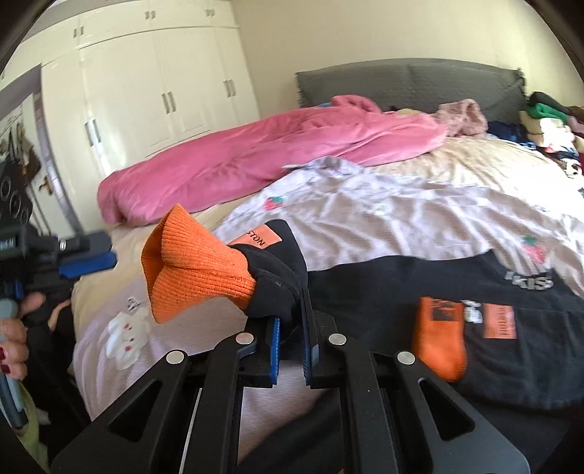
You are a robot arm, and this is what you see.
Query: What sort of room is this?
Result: A bedroom
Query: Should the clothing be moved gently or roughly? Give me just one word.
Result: Gently
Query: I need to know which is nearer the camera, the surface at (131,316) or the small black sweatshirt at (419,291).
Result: The small black sweatshirt at (419,291).
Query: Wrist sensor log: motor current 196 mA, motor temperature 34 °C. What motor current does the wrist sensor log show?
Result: The motor current is 196 mA.
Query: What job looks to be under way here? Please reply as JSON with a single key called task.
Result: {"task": "handling or folding a garment"}
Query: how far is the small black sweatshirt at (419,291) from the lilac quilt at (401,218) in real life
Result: About 16.6 cm.
